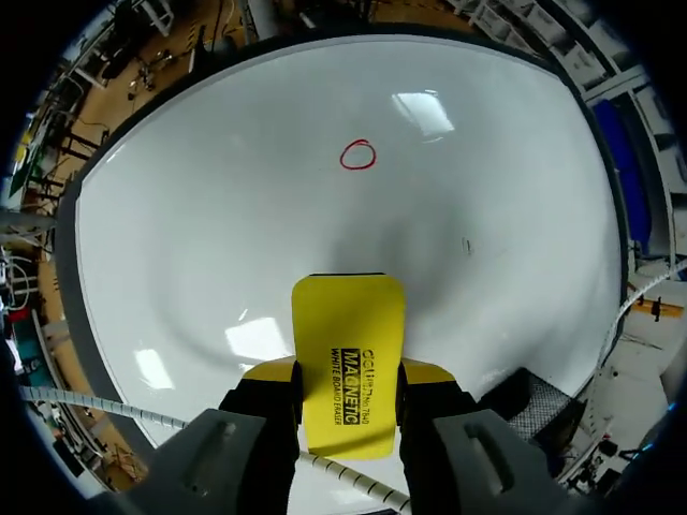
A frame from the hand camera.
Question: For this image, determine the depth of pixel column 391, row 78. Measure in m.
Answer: Depth: 0.154 m.

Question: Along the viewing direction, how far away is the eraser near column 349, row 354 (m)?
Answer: 0.088 m or so.

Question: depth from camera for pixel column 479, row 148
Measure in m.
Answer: Close to 0.162 m.

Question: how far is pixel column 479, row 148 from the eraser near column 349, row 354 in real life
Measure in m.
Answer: It comes to 0.199 m.

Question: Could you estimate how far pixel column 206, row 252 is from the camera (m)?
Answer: Estimated at 0.150 m.

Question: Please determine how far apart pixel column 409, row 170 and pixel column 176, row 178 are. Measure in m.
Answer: Somewhere around 0.198 m.

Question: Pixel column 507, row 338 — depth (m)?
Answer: It's 0.170 m away.

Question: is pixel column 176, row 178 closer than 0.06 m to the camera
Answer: no

